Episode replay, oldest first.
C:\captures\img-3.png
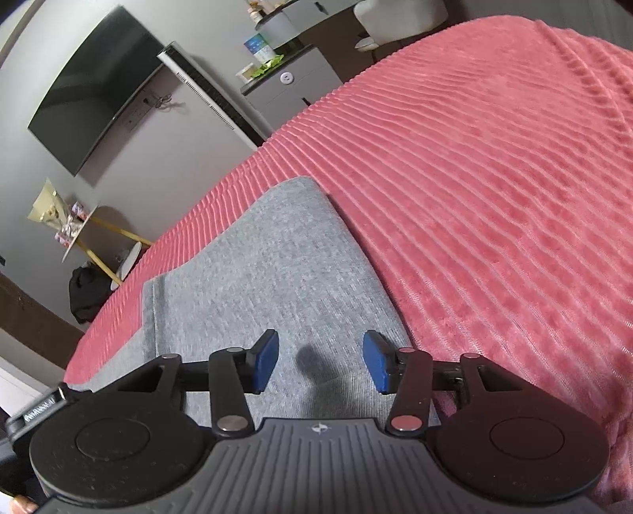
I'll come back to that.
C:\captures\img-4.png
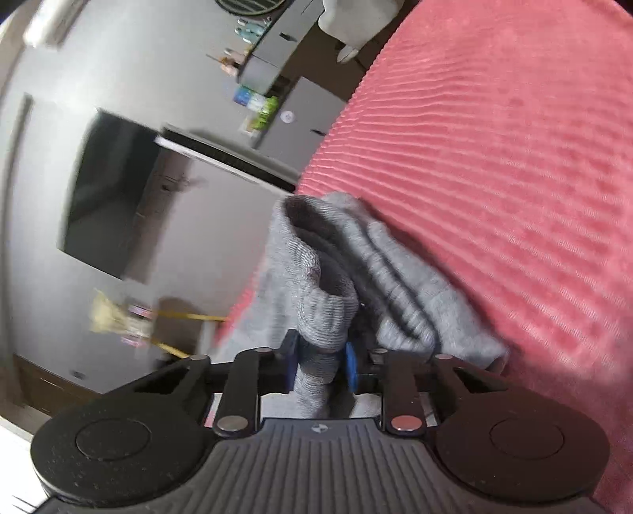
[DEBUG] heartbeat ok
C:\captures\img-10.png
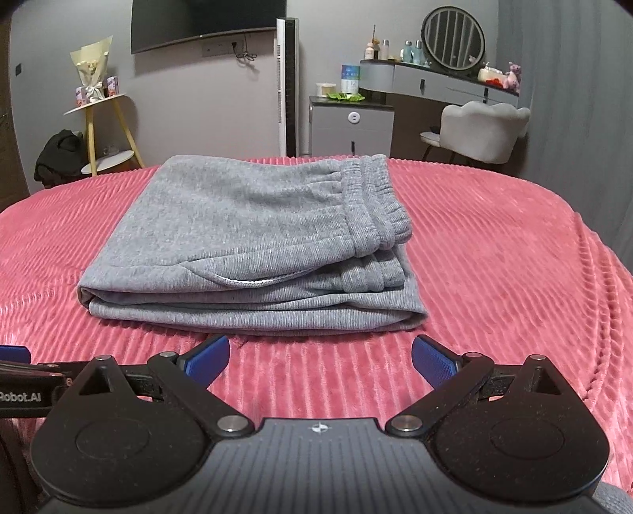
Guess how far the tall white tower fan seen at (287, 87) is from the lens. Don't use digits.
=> One hundred thirty-one centimetres.
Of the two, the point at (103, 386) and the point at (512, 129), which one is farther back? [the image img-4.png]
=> The point at (103, 386).
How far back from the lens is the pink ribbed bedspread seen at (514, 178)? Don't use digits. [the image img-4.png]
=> Seventeen centimetres.
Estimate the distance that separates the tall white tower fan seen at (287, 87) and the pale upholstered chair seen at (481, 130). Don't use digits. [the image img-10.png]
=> Ninety-eight centimetres.
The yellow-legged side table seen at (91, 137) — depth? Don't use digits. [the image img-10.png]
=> One hundred fifteen centimetres.
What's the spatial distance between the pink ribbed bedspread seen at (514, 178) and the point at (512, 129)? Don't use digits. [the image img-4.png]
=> Five centimetres.
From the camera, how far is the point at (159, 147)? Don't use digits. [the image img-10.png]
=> One hundred sixty-one centimetres.
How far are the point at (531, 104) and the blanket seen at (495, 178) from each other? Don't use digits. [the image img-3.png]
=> Eleven centimetres.
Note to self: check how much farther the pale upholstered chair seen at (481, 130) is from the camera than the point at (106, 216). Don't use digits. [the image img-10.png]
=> Sixty-seven centimetres.
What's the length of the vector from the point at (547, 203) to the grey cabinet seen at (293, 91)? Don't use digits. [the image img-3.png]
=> One hundred twenty-eight centimetres.
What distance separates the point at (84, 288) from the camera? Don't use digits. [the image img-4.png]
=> One hundred fifty-one centimetres.
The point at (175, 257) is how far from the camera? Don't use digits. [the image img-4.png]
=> One hundred seventy-two centimetres.
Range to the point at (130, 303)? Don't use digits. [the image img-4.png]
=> One hundred seventy-two centimetres.
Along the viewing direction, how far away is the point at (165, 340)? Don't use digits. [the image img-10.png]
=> Twenty-three centimetres.
